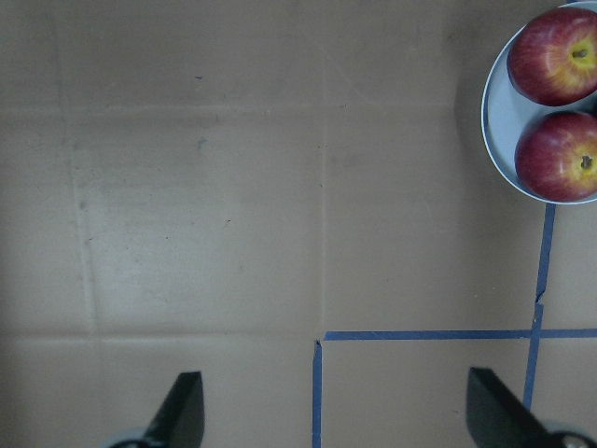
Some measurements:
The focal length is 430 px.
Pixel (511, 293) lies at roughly 45.9 cm from the camera.
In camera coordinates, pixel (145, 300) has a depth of 46.2 cm.
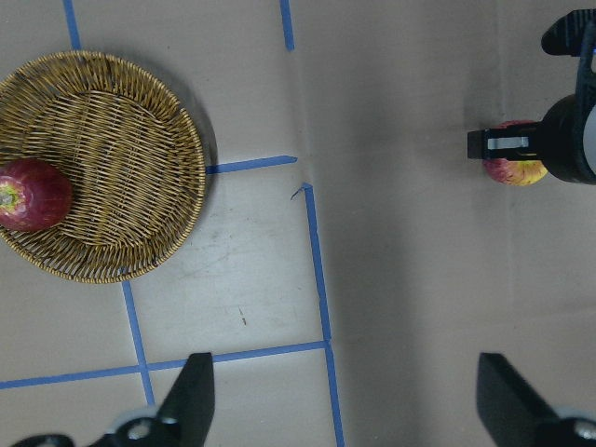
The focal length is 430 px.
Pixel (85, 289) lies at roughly 52.9 cm from the camera.
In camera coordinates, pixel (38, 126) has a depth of 48.7 cm.
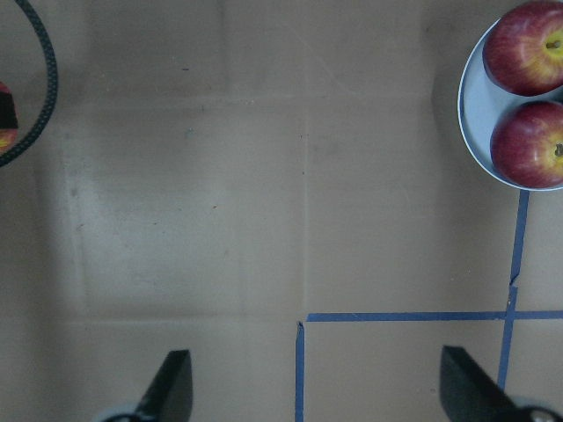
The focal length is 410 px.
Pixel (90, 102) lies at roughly 41.3 cm from the camera.
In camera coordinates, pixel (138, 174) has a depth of 42.8 cm.
